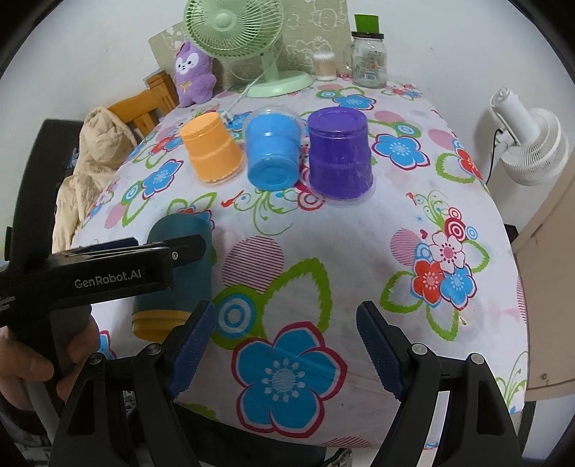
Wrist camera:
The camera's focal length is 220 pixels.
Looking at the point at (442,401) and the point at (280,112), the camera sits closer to the point at (442,401).
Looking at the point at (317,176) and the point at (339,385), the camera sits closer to the point at (339,385).
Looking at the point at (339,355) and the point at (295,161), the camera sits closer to the point at (339,355).
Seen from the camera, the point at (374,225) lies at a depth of one hundred ninety-eight millimetres.
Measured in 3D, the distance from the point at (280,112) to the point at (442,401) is three hundred eighteen millimetres.
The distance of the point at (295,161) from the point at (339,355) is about one hundred eighty millimetres.
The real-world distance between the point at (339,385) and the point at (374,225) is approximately one hundred forty-four millimetres.
